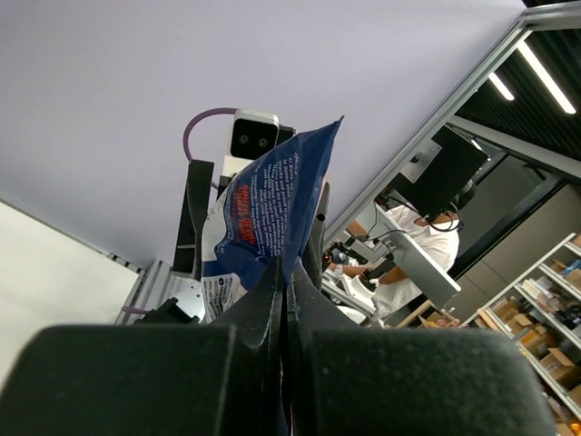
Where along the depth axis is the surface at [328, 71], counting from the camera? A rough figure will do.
72 centimeters
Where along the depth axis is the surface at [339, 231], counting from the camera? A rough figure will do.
88 centimeters
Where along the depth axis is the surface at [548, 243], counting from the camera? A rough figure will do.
420 centimeters
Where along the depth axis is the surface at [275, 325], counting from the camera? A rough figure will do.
8 centimeters
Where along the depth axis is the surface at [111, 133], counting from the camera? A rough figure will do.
72 centimeters
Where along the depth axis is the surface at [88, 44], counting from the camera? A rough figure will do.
65 centimeters
